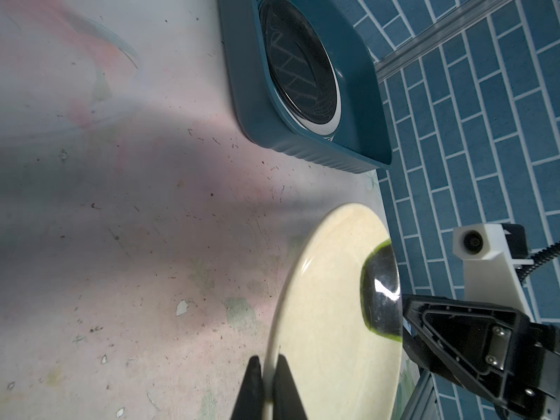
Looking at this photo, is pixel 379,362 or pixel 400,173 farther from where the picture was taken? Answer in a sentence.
Comparing how far pixel 379,362 and pixel 400,173 are from the camera, the farther is pixel 400,173.
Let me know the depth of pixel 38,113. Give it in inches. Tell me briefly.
By my estimate, pixel 38,113 is 6.1 inches from the camera.
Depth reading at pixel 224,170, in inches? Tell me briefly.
Along the camera's viewing axis, pixel 224,170 is 10.2 inches out.
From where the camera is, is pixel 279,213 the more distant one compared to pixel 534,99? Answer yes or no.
no
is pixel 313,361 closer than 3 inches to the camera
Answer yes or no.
no
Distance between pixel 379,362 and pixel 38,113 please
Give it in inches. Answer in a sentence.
The actual distance between pixel 379,362 and pixel 38,113 is close to 11.3 inches.
